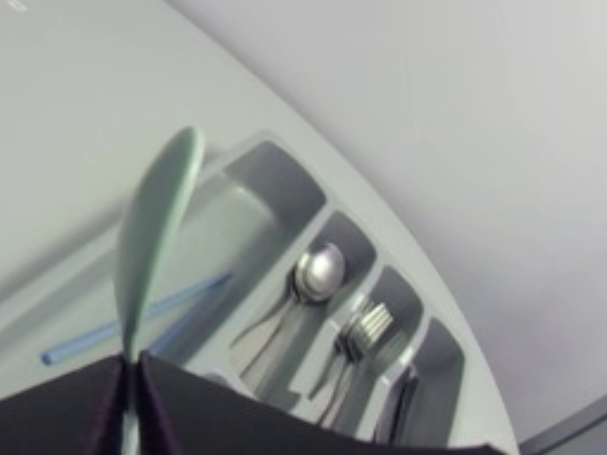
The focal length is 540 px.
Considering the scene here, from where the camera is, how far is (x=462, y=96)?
0.677 metres

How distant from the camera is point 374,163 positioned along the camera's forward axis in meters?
0.745

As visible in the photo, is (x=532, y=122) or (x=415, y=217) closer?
(x=532, y=122)

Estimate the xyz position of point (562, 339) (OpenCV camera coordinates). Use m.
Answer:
(0.426, 0.170, 0.784)

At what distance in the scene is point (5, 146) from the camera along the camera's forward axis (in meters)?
0.330

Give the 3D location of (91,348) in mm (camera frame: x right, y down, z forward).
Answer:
(-117, 70, 284)

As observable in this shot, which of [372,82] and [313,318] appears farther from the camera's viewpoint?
[372,82]

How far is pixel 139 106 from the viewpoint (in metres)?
0.472

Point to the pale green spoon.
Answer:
(160, 232)

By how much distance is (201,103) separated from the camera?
0.553m

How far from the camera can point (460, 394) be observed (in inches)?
17.38

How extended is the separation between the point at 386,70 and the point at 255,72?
0.180 metres

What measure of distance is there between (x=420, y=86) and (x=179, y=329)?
1.591ft

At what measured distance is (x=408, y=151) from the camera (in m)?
0.726

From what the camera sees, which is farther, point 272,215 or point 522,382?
point 522,382

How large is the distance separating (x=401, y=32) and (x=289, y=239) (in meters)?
0.353

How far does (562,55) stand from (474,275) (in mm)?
332

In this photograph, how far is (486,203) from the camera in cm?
73.1
